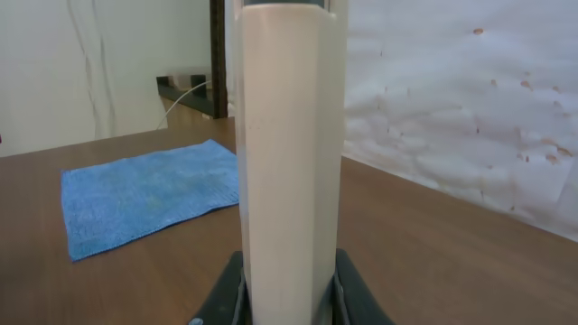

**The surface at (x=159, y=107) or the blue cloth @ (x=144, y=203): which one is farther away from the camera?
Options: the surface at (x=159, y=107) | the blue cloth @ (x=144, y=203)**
the surface at (x=159, y=107)

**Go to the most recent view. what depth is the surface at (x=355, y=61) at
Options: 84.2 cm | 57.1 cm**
57.1 cm

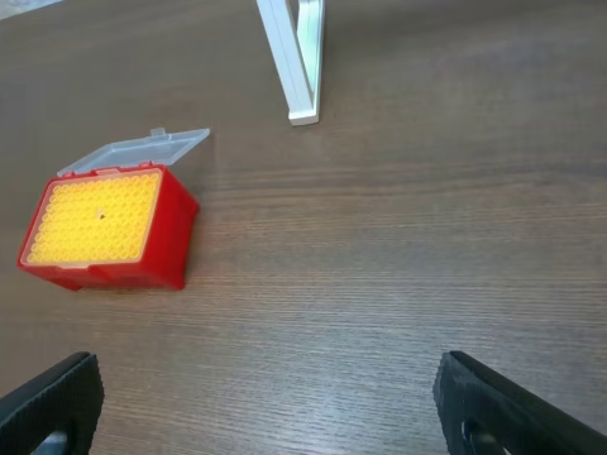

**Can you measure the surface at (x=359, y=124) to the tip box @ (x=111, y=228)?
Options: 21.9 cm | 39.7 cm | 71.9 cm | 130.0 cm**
21.9 cm

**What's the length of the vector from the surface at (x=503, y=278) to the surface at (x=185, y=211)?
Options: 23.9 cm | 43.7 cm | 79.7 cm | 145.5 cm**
23.9 cm

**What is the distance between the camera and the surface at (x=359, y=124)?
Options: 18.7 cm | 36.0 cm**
36.0 cm

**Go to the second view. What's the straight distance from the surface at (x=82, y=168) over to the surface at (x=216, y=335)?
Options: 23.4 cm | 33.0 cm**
23.4 cm

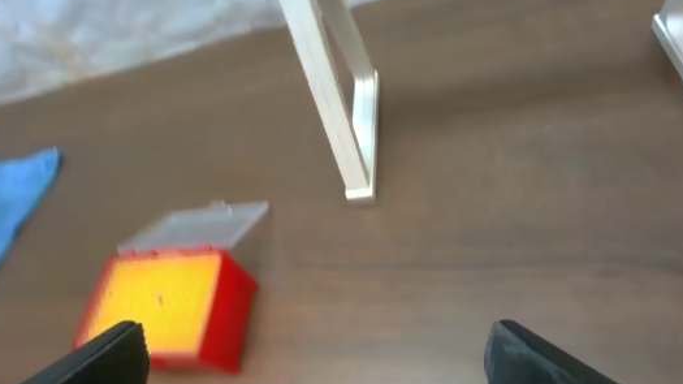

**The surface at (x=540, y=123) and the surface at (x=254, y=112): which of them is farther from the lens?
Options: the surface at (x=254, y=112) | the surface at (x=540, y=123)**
the surface at (x=254, y=112)

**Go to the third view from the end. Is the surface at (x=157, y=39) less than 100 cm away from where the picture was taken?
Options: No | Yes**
No

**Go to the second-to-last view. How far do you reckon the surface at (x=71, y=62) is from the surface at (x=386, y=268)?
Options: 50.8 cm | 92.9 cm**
50.8 cm

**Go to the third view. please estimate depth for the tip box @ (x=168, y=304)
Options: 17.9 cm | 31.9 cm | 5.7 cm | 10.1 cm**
31.9 cm

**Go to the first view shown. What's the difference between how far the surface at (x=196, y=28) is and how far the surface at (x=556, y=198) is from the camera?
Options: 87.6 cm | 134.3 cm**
134.3 cm

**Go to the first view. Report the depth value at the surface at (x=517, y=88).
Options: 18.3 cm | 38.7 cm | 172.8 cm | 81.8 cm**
38.7 cm

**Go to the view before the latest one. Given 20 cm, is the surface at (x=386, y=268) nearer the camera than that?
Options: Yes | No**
No

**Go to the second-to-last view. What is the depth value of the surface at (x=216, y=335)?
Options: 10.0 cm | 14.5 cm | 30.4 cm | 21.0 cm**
30.4 cm

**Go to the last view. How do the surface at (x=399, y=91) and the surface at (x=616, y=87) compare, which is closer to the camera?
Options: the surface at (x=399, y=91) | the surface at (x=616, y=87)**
the surface at (x=616, y=87)

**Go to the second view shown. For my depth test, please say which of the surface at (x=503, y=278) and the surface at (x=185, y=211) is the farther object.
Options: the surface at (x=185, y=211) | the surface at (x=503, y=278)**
the surface at (x=185, y=211)

